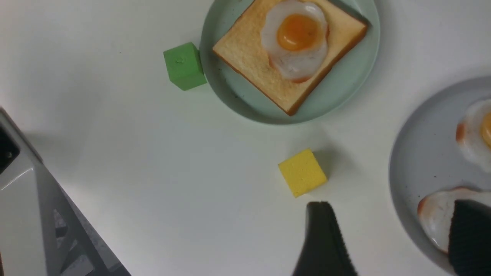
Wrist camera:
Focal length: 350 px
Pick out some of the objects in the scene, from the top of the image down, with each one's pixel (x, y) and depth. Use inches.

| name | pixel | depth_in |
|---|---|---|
| fried egg | [294, 34] | 13.8 |
| toast slice | [241, 48] | 14.8 |
| green cube | [183, 65] | 14.6 |
| light green plate | [348, 75] | 14.2 |
| gray plate | [426, 158] | 13.0 |
| yellow cube | [303, 173] | 12.7 |
| fried egg | [435, 211] | 12.4 |

